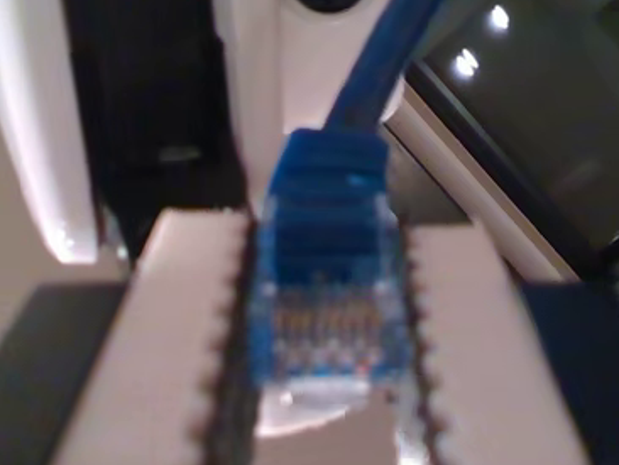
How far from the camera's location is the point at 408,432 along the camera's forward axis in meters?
0.088

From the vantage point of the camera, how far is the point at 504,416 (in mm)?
87

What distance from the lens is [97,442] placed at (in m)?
0.084

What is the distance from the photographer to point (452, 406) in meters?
0.088

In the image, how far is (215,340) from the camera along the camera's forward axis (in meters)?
0.098
